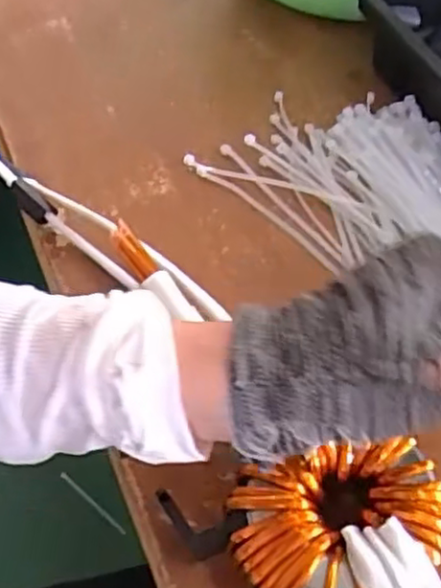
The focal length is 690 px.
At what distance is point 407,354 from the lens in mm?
215

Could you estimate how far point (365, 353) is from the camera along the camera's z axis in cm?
21.7

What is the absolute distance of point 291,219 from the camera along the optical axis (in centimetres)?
43.5

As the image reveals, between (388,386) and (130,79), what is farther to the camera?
(130,79)

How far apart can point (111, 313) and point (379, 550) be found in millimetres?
136

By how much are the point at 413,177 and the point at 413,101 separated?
0.057 meters

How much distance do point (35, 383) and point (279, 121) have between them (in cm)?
29.9

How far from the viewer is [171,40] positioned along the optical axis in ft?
1.898

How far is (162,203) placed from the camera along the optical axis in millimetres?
451

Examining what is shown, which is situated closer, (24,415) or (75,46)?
(24,415)

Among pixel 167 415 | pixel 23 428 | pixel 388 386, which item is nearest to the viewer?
pixel 388 386

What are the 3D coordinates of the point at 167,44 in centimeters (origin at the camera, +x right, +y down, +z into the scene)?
(-4.5, -21.3, 57.6)

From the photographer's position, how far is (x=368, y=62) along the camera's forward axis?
1.701ft

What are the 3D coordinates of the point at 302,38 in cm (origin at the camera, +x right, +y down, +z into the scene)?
(6.6, -20.7, 54.7)

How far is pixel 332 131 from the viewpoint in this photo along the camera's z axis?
1.512ft

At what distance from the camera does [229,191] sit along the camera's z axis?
1.485 ft

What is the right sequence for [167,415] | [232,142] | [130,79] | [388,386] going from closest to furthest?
[388,386]
[167,415]
[232,142]
[130,79]

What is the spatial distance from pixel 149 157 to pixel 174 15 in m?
0.200

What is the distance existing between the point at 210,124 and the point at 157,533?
293mm

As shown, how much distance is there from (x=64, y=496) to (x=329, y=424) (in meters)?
0.951

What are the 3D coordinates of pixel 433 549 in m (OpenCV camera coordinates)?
(0.084, 0.100, 0.275)

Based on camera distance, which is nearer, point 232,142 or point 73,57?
point 232,142

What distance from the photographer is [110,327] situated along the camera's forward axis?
247 mm
